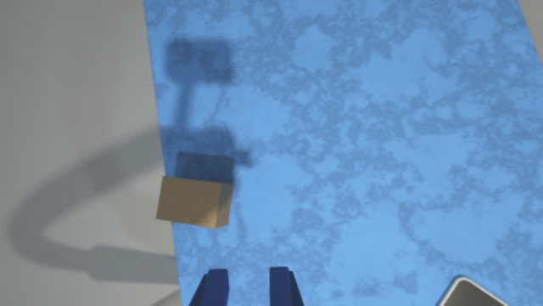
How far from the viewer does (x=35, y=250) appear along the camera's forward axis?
4.761 feet

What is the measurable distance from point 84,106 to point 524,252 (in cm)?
171.4

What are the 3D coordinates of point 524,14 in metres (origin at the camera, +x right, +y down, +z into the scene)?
(0.976, -0.534, 1.184)

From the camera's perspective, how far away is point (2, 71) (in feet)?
5.407

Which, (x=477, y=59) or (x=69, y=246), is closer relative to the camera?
(x=477, y=59)

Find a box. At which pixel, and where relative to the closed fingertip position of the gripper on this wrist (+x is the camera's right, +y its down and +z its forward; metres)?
(194,201), offset (-0.090, 0.014, 0.275)

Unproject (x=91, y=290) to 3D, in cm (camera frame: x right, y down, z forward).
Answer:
(-80.2, 60.9, 136.6)

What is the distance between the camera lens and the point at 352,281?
0.394m

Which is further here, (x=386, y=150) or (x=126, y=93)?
(x=126, y=93)

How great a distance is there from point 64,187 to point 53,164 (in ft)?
0.453

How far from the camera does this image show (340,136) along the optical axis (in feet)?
1.388

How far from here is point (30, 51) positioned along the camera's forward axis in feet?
5.351

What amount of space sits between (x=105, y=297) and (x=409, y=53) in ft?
4.964

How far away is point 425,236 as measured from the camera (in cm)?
38.5

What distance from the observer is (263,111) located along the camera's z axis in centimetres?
45.0

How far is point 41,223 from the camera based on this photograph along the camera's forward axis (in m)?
1.465

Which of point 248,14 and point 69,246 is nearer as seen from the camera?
point 248,14

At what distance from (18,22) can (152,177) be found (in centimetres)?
121.2
